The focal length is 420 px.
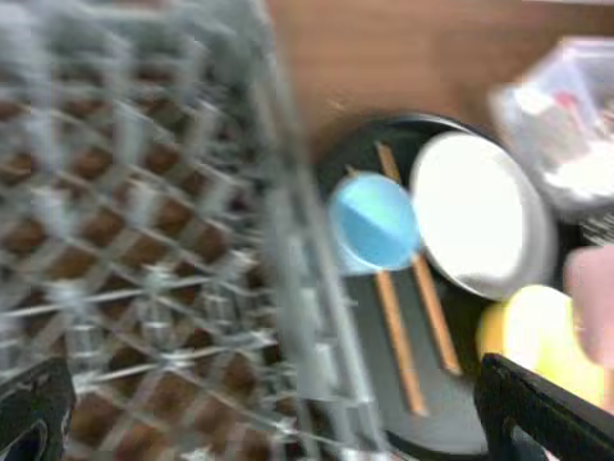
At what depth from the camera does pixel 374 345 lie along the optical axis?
384mm

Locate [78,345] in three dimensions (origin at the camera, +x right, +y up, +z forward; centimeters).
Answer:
(-16.6, -8.3, 29.0)

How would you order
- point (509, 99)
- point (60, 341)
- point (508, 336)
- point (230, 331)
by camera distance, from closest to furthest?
point (60, 341)
point (230, 331)
point (508, 336)
point (509, 99)

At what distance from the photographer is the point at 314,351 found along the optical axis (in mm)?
324

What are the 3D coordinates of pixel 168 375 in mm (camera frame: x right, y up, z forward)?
(-105, -110, 307)

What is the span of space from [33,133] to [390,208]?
11.60 inches

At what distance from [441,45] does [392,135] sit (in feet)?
0.603

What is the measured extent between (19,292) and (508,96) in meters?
0.577

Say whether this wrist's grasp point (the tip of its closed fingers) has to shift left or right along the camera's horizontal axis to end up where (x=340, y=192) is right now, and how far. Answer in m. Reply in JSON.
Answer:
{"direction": "right", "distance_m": 0.033}

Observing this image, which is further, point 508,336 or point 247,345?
point 508,336

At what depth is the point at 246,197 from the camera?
0.372 metres

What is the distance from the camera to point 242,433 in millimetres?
316

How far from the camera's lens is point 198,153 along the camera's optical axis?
1.215ft

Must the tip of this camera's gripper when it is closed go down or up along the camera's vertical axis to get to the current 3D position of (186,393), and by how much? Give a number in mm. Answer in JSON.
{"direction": "down", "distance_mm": 90}

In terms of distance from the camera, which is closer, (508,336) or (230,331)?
(230,331)

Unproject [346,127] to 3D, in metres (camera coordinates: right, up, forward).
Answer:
(0.041, 0.112, 0.455)

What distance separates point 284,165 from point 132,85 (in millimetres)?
158

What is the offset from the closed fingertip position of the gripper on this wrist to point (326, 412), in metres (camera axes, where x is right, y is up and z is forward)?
(0.023, -0.106, 0.224)

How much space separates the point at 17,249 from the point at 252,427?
22.3 centimetres

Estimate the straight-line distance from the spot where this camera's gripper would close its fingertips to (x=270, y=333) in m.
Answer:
0.257

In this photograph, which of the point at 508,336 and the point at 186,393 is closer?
the point at 186,393

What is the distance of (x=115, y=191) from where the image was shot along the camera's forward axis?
13.12 inches

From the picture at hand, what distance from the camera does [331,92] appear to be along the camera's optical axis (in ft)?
1.520

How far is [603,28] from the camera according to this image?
68.9 cm

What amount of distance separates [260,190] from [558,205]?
0.368 metres

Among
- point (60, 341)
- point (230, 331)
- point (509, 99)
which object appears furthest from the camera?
point (509, 99)

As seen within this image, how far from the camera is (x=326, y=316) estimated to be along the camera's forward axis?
316 millimetres
